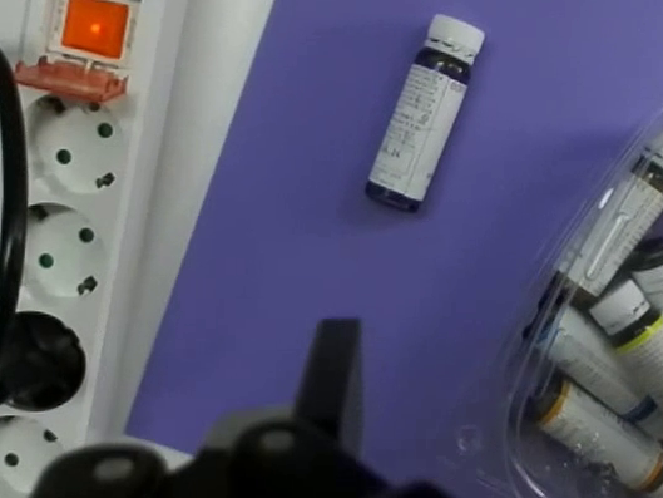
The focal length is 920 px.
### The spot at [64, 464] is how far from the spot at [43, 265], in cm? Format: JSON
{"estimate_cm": 28.0}

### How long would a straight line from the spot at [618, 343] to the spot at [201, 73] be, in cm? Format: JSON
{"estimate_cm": 20.4}

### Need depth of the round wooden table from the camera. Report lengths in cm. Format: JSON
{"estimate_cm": null}

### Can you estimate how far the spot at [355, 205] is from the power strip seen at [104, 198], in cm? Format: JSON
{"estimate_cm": 10.0}

